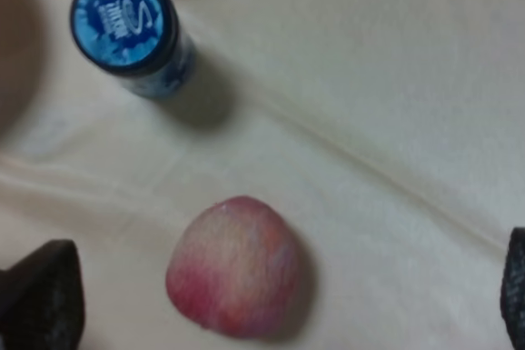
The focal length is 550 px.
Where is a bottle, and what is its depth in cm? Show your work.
Pixel: (126, 24)
Endpoints: (86, 57), (174, 12)
Apparent size = √((174 - 86)² + (57 - 12)²) = 99 px
Physical size ≈ 4.6 cm
Depth = focal length × physical size / apparent size = 550 × 4.6 / 99 = 25.6 cm
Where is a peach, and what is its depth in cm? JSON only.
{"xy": [234, 266], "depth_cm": 26.4}
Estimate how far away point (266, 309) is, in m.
0.270
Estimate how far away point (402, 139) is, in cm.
34.0
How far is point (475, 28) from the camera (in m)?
0.349
